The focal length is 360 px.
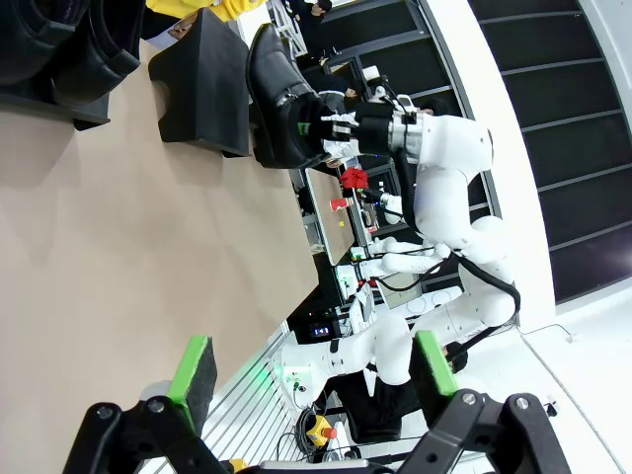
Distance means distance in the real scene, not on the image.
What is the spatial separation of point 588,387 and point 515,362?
1016 mm

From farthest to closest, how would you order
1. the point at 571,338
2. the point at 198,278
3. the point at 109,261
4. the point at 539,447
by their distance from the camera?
the point at 571,338 → the point at 198,278 → the point at 109,261 → the point at 539,447

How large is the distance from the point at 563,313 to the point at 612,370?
5.057 ft

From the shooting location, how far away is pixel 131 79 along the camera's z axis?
46.5cm

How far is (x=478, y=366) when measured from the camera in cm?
366.5

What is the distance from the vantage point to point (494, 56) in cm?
369.2

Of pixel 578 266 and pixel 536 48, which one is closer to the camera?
pixel 536 48

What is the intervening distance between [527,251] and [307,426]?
4.011m

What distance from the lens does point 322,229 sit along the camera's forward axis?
2.032m

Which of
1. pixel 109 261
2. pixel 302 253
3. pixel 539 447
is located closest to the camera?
pixel 539 447

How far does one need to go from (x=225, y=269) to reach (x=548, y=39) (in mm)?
5017

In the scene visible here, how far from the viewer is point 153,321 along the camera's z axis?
1.353 ft

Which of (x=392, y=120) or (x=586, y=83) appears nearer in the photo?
(x=392, y=120)

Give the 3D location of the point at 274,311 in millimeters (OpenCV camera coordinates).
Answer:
(-91, 154, 785)

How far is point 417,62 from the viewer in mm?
4182

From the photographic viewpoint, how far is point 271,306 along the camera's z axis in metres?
0.778

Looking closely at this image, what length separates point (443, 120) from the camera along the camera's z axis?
54.5 cm

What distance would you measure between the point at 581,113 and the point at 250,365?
4862 mm

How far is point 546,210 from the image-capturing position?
12.683 feet

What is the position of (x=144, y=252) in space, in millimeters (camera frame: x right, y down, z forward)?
(-222, 13, 431)

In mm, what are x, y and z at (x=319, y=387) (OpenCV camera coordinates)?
(14, 443, 1035)

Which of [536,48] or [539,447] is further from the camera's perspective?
[536,48]

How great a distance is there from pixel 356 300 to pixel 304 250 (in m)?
1.303
